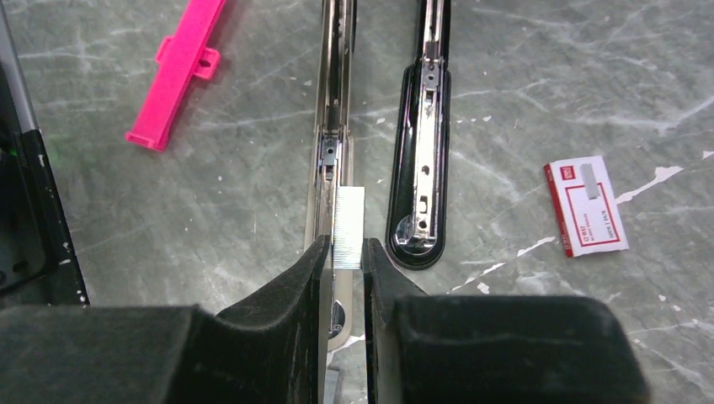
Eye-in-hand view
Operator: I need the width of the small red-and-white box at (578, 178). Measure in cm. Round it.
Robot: Probably around 4 centimetres.
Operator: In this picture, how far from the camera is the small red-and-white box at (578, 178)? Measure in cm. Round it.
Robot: The small red-and-white box at (578, 178) sits about 26 centimetres away.
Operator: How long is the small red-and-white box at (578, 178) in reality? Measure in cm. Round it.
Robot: That's around 7 centimetres.
